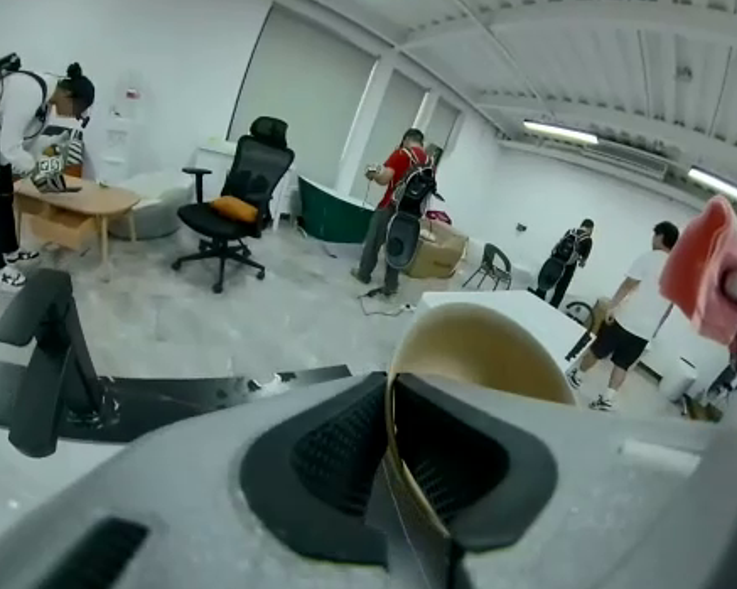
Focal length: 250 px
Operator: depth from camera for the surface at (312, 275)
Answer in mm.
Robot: The surface at (312, 275) sits about 2298 mm away.
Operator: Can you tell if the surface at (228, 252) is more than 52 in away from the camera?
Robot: Yes.
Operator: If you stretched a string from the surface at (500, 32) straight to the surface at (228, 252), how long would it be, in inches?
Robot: I get 130.5 in.
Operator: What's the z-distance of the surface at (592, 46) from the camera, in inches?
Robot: It's 40.9 in away.
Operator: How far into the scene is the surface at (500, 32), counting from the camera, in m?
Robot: I'd estimate 1.516 m.
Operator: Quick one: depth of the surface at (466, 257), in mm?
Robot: I'd estimate 4454 mm.
